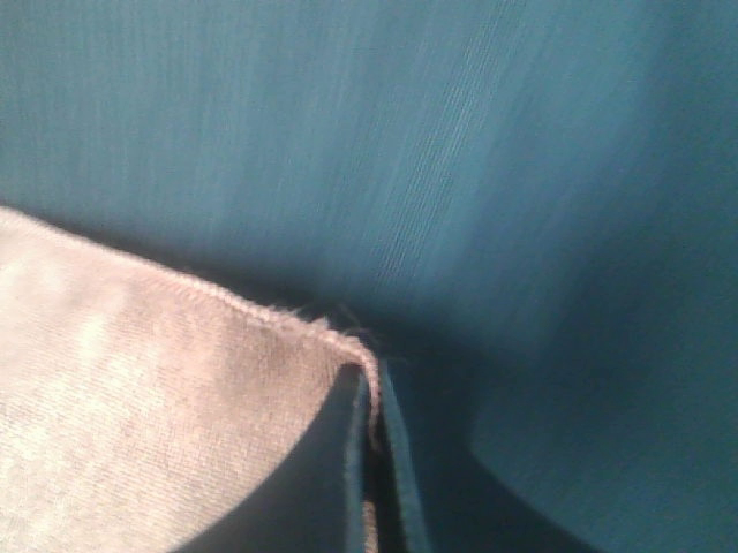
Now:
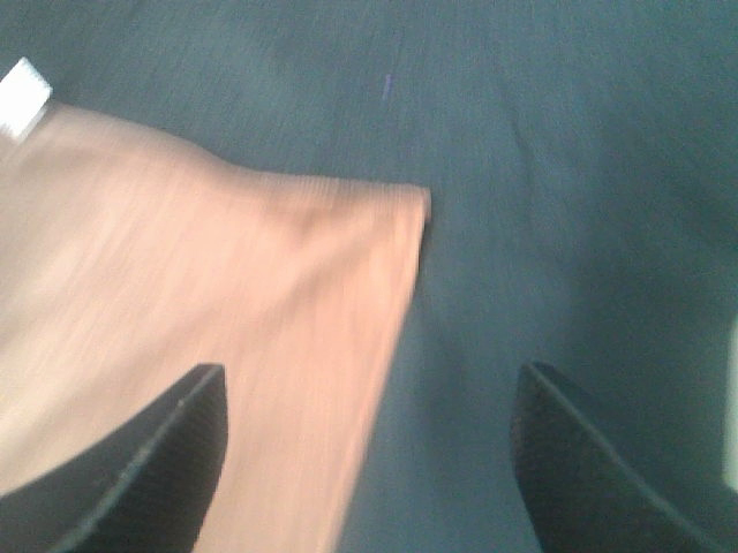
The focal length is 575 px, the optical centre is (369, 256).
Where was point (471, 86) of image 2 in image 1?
out of view
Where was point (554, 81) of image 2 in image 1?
out of view
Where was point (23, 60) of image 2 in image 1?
out of view
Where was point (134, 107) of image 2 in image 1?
out of view
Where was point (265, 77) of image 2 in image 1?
out of view
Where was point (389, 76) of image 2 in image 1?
out of view
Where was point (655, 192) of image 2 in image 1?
out of view
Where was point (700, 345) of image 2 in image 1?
out of view
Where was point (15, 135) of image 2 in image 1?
out of view
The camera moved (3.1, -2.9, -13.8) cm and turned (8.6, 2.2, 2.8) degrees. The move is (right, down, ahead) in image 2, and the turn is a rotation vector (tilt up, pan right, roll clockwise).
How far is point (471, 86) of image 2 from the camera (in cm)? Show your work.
Same point in image 1: out of view, so can't triangulate
Depth ≈ 35.0 cm
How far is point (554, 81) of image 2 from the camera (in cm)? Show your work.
Same point in image 1: out of view, so can't triangulate
Depth ≈ 34.6 cm
